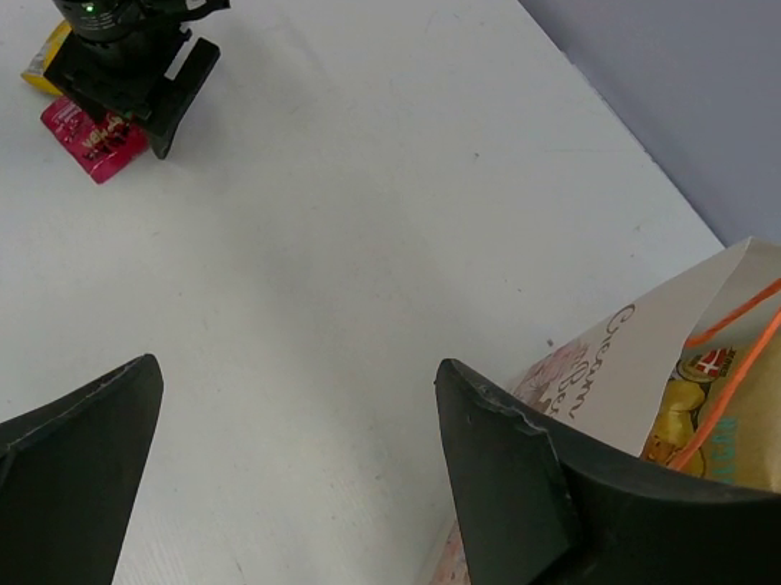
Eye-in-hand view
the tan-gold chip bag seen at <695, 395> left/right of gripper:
Right
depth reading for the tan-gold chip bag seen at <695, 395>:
280 mm
